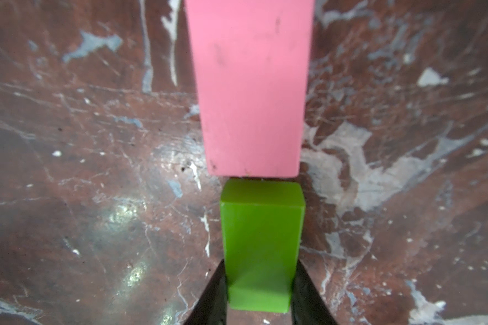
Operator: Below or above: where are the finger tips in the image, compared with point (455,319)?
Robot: above
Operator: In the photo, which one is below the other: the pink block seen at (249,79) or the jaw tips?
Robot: the jaw tips
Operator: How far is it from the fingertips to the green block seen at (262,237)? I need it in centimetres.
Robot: 3.4
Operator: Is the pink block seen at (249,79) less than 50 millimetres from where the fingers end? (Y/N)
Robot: N
